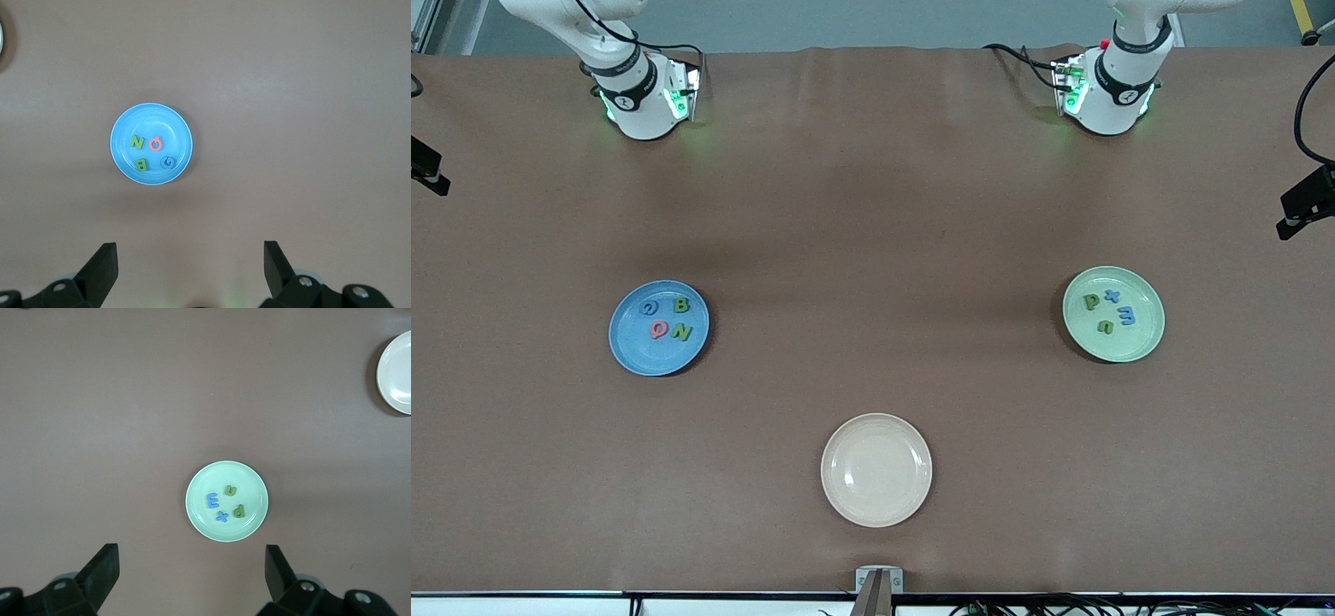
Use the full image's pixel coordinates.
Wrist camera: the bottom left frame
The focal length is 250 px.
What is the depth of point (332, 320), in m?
0.60
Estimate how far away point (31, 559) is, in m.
0.64
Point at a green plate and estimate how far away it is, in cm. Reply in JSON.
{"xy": [226, 500], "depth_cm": 62.4}
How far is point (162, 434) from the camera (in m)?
0.62
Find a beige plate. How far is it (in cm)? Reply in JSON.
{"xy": [395, 373], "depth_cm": 59.4}
